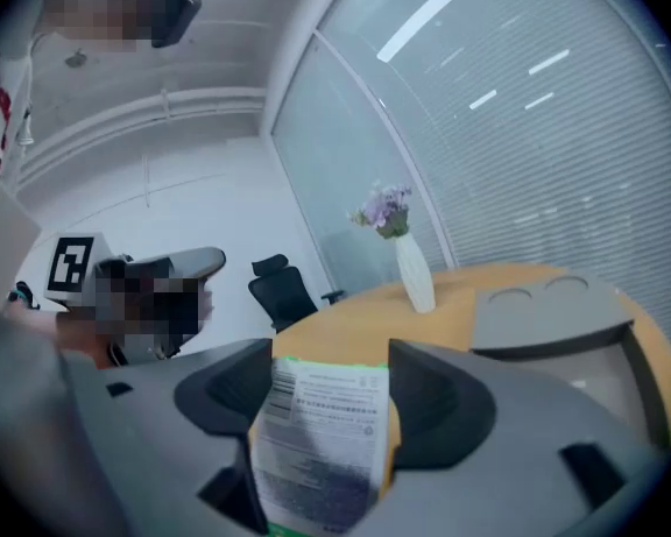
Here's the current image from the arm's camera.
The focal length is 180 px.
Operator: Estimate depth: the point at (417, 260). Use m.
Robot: Roughly 0.414 m
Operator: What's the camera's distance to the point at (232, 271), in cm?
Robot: Roughly 142.6 cm
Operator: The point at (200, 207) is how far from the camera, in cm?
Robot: Roughly 133.5 cm
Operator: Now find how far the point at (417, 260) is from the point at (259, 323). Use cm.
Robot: Roughly 147.1 cm
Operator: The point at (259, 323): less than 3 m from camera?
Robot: Yes
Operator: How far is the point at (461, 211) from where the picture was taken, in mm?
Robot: Roughly 602 mm
